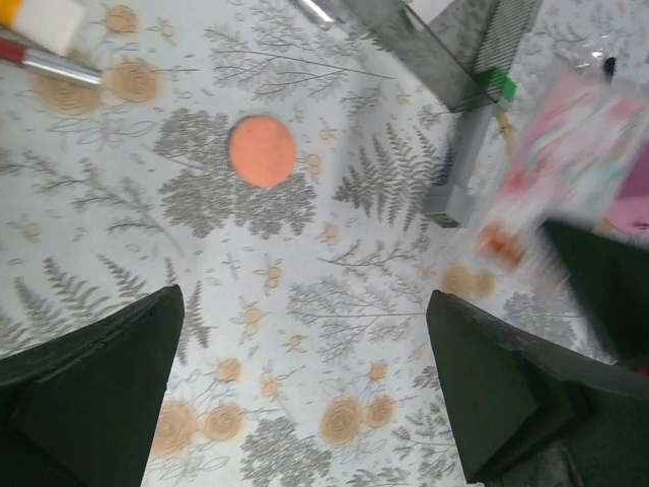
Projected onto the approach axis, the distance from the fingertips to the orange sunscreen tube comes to 7.0 inches.
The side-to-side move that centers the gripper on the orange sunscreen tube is 5.9 inches to the left.
